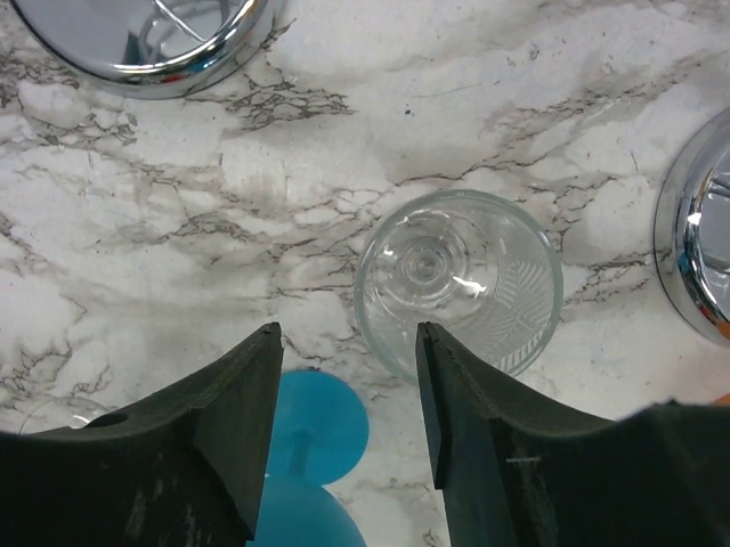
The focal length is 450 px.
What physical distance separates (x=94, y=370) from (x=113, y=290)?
0.169 feet

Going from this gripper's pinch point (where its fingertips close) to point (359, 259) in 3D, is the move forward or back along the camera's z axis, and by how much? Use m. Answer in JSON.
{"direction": "forward", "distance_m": 0.107}

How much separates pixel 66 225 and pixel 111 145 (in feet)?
0.175

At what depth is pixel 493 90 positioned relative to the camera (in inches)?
9.66

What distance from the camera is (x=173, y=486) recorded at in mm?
69

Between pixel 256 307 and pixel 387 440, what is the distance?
0.369 ft

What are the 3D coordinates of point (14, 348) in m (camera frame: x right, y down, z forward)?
(-0.212, 0.043, 0.264)

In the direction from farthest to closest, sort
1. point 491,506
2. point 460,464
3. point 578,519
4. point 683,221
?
point 683,221 > point 460,464 > point 491,506 > point 578,519

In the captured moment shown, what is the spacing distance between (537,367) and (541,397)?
0.632 feet

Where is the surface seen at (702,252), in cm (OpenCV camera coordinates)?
(18.0, -1.3, 23.8)

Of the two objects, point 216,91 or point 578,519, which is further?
point 216,91

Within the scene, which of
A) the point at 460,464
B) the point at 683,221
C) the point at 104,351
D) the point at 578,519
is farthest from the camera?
the point at 104,351

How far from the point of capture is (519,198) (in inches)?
9.94

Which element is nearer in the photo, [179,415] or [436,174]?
[179,415]

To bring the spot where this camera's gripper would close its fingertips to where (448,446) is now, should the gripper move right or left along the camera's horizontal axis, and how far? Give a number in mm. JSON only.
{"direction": "right", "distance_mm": 24}

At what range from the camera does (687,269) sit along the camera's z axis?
243mm

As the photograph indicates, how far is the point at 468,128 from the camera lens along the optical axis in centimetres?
24.8

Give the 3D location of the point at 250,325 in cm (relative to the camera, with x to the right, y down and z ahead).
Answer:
(-6.9, 2.8, 26.2)

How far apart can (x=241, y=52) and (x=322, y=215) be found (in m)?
0.097

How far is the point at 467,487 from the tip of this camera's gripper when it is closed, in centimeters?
7.3

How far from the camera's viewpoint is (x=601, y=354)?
0.864 ft

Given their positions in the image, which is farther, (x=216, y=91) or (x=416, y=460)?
(x=416, y=460)

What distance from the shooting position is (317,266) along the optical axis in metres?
0.257

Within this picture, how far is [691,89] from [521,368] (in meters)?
0.182

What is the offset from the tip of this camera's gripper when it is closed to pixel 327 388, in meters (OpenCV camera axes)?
(-0.018, 0.046, 0.114)

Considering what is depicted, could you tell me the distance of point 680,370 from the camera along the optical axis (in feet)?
0.867

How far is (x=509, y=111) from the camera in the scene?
247 millimetres
